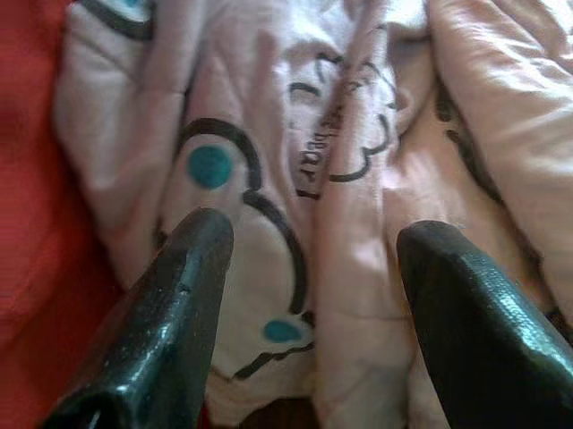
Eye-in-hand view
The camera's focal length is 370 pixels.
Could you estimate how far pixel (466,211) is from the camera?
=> 22.7 cm
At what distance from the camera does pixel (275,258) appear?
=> 23.9 cm
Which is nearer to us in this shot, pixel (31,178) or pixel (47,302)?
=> pixel (31,178)
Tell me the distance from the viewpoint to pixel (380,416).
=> 28.0 cm
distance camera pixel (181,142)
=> 22.2 cm
